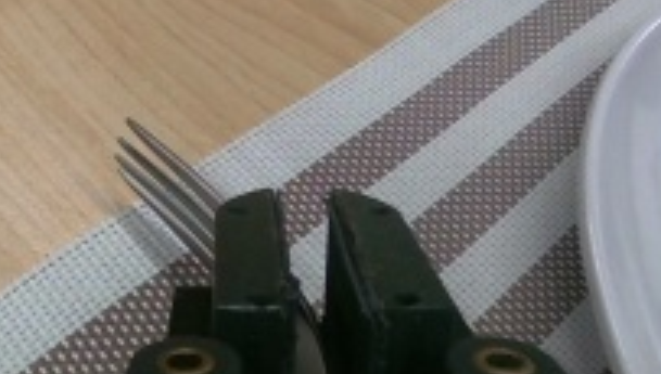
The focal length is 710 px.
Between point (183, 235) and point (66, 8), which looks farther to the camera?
point (66, 8)

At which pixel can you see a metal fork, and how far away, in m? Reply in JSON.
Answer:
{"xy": [167, 180], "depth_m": 0.138}

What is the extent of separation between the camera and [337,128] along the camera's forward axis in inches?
6.21

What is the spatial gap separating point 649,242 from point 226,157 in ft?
0.29

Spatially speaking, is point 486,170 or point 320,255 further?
point 486,170

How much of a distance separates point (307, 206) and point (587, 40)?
0.10 metres

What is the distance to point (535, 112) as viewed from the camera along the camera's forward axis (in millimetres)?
175

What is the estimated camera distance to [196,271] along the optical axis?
13.0 centimetres

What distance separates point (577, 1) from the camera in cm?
20.3

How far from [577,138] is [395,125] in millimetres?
44

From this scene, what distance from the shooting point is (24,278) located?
0.396ft

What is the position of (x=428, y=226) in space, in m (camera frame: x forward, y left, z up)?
(0.150, -0.020, -0.008)

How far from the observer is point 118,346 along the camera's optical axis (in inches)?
4.70

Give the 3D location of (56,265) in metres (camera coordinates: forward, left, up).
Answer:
(0.124, 0.050, -0.014)

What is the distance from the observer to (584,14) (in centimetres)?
20.0

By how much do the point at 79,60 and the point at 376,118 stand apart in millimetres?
67

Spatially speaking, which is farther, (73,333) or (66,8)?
(66,8)

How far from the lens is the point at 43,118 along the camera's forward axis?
141 mm
